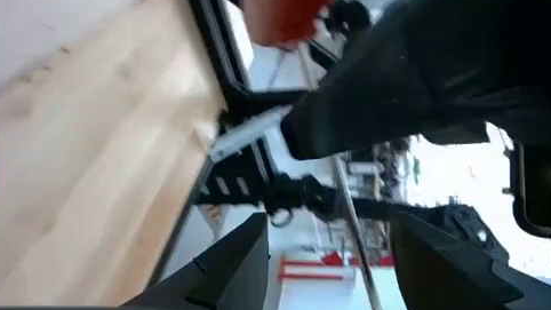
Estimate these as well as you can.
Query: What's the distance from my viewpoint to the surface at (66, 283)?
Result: 0.308 m from the camera.
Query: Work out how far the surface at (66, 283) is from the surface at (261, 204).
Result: I get 0.502 m.
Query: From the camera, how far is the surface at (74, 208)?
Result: Estimated at 0.320 m.
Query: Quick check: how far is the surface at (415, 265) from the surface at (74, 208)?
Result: Best guess: 0.309 m.
